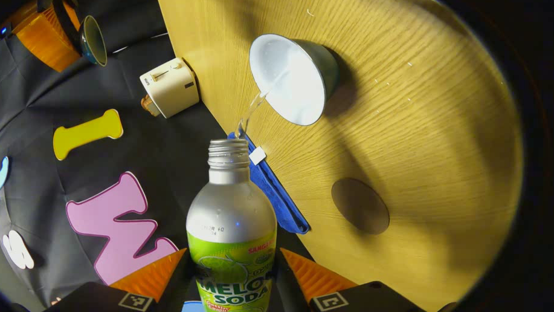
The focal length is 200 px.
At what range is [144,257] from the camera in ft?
1.251

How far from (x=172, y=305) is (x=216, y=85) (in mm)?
494

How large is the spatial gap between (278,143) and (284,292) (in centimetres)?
28.9

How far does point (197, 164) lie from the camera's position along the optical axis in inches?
23.05

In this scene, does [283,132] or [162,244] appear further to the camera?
[162,244]

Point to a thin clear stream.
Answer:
(252, 108)

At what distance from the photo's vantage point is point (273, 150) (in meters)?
0.386

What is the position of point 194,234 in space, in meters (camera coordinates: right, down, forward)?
(-0.046, 0.052, 0.098)

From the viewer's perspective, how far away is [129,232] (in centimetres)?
39.7

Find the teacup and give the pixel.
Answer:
(293, 78)

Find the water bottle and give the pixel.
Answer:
(232, 234)

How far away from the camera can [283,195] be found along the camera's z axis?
0.443m

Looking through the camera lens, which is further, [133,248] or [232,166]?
[133,248]

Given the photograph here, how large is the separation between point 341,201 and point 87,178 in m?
0.731

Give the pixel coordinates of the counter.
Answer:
(421, 96)

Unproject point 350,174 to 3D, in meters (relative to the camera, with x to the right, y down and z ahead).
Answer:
(0.089, 0.024, 0.224)

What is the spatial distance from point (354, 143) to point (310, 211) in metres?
0.236

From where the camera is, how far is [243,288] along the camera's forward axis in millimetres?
98

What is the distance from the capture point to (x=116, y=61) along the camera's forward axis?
64.0cm

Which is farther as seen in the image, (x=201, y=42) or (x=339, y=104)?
(x=201, y=42)

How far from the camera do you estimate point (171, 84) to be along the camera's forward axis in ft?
1.755
